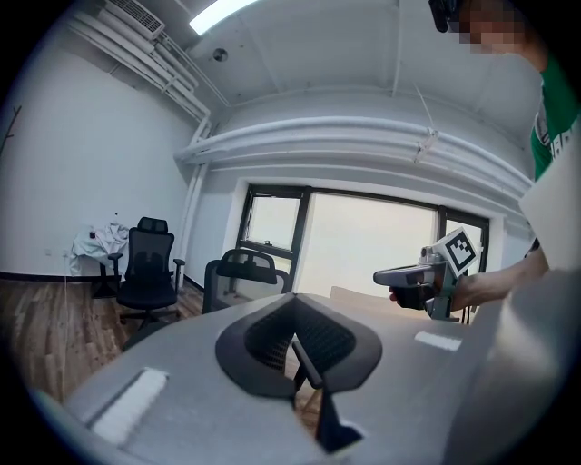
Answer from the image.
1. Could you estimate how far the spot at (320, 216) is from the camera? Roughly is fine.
~167 cm
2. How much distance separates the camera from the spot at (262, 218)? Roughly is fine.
~195 cm
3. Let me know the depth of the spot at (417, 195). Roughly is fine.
~113 cm
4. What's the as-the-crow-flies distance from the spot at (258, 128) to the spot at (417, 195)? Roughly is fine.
~171 cm
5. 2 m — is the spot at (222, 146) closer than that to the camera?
yes
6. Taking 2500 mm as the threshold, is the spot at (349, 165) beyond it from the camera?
no
